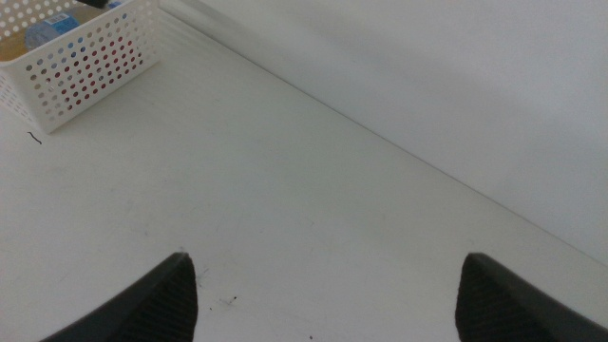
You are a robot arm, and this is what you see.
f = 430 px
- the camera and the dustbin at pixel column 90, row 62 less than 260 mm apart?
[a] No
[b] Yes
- a
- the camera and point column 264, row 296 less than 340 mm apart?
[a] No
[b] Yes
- a
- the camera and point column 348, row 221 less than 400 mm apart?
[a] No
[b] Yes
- a
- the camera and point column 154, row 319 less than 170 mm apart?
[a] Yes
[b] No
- a
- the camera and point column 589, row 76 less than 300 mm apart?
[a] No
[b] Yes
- a
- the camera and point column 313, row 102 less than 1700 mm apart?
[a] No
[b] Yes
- b
